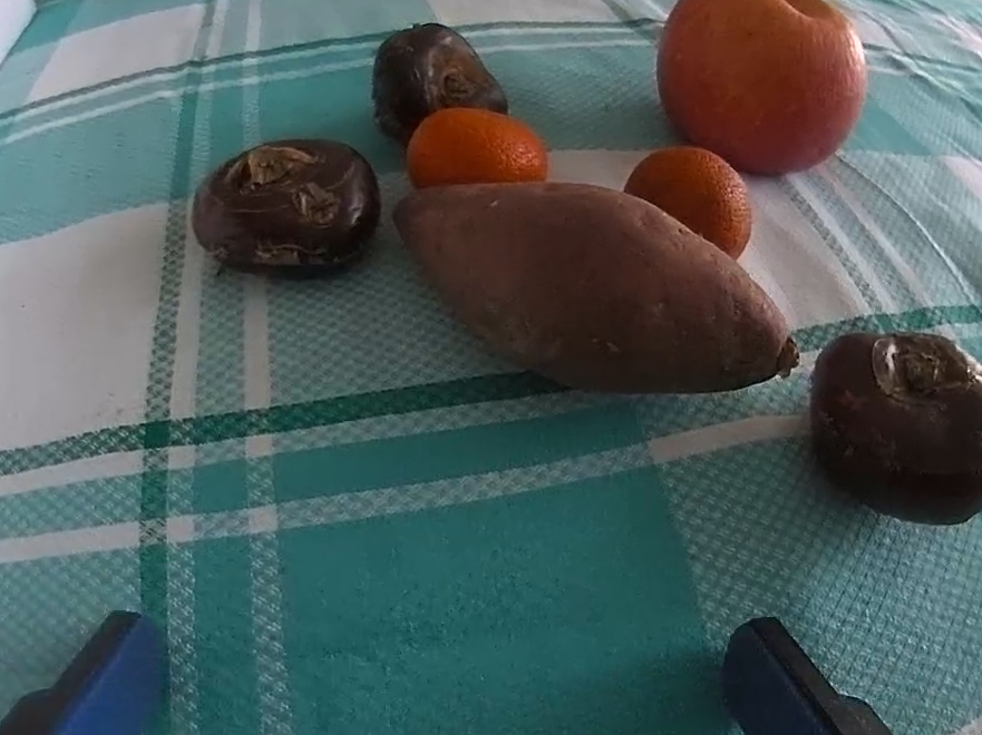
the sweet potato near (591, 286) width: 3.9cm
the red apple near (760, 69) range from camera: 15.3cm
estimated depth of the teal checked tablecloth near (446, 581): 11.7cm
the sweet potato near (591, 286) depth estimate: 11.7cm
